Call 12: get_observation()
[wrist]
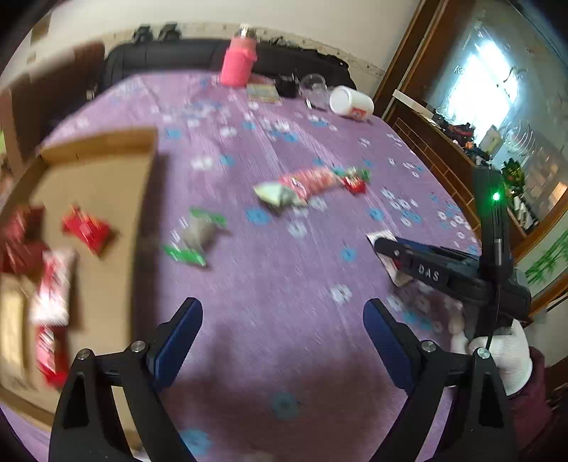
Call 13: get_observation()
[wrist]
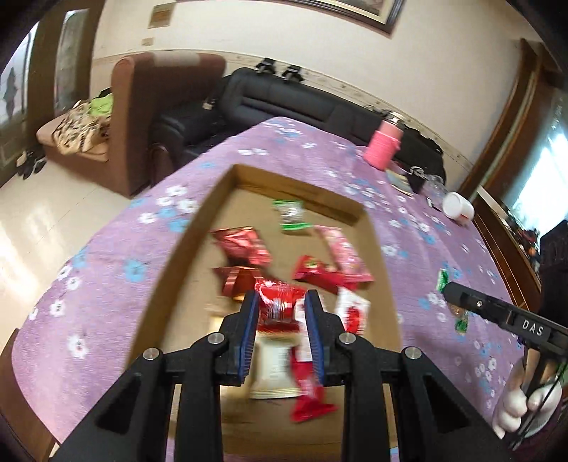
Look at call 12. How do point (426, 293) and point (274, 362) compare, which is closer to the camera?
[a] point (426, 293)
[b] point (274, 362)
b

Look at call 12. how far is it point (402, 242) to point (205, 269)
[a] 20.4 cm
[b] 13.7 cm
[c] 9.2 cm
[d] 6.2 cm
a

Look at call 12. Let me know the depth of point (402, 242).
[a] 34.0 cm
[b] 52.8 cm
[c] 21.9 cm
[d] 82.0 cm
c

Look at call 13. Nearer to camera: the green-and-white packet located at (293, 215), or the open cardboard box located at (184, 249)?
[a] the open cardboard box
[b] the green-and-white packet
a

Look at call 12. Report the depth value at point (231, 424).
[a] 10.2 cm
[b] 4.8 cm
a

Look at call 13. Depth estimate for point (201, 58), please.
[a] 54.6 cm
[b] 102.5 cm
b

